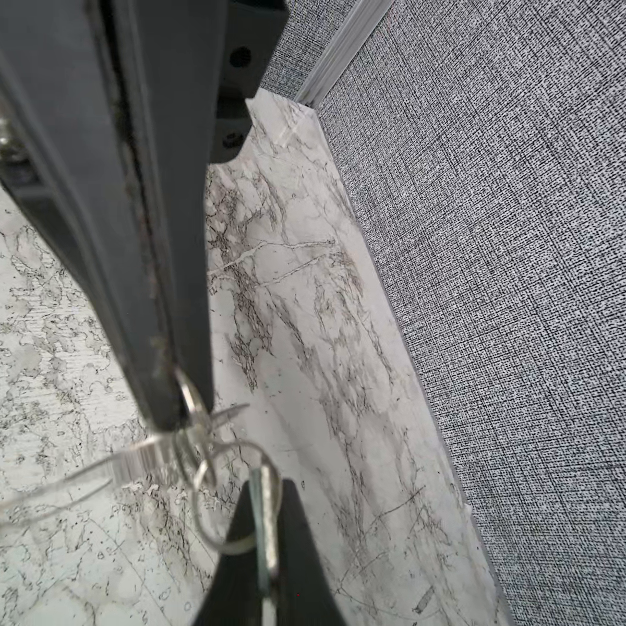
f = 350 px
> Fingertips to the key at (268, 541), what's the distance in centimetres?
roughly 2.3 cm
